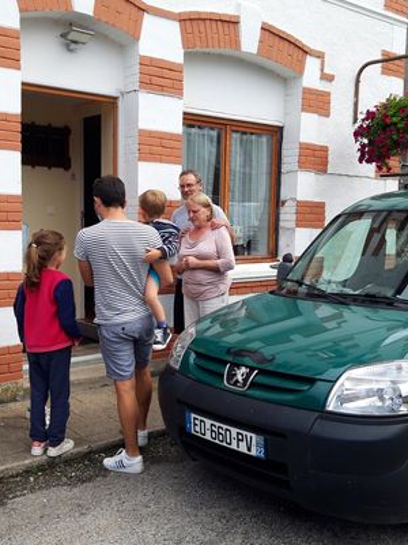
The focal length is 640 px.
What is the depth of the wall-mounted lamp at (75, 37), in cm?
572.7
